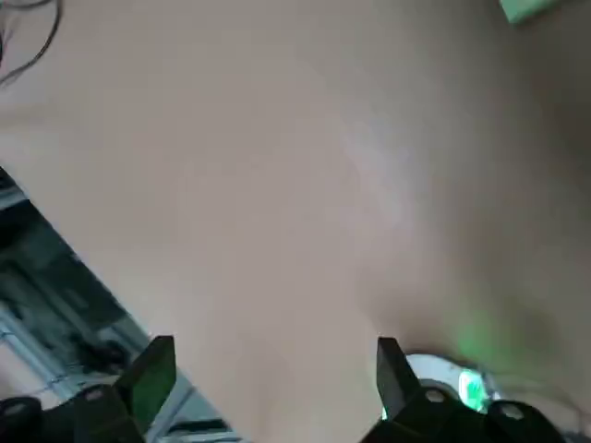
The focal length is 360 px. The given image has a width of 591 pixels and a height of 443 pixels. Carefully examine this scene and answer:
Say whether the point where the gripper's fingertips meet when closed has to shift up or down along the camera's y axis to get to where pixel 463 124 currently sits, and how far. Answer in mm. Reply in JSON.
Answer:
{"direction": "up", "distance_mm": 179}

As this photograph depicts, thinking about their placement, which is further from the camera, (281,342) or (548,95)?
(281,342)

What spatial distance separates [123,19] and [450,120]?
521 millimetres

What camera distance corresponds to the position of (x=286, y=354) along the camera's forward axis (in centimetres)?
78.2

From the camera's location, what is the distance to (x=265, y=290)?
71.5cm

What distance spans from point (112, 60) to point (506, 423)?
2.357 ft

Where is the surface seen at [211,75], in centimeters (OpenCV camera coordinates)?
(-13.2, -23.3, 54.9)

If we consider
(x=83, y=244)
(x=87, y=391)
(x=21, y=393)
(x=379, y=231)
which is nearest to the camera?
(x=87, y=391)

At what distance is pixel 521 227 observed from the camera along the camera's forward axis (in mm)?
476

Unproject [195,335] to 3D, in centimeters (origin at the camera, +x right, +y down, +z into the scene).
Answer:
(-25.2, 26.9, 88.3)

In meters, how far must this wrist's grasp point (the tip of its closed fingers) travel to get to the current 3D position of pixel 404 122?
0.398

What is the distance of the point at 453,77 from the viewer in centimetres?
42.8

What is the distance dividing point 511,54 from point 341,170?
0.248 m

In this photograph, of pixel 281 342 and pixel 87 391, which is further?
pixel 281 342

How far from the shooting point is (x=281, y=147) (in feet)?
1.834

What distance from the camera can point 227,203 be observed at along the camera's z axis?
65.2 cm

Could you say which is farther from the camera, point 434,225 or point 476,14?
point 434,225

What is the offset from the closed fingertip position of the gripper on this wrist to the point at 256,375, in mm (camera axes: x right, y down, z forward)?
(-90, 308, 705)

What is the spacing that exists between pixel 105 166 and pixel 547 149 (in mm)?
759

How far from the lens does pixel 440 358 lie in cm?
62.1

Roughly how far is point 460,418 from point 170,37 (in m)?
0.616

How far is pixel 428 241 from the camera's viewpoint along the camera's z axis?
536mm

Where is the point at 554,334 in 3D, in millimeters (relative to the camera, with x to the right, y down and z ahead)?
(382, 160, 527)

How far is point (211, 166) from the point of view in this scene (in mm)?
628

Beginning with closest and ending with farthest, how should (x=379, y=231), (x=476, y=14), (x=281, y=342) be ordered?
(x=476, y=14)
(x=379, y=231)
(x=281, y=342)

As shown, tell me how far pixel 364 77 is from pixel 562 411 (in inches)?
24.30

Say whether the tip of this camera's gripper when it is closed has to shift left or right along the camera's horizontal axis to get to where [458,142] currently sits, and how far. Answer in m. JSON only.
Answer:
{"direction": "right", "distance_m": 0.216}
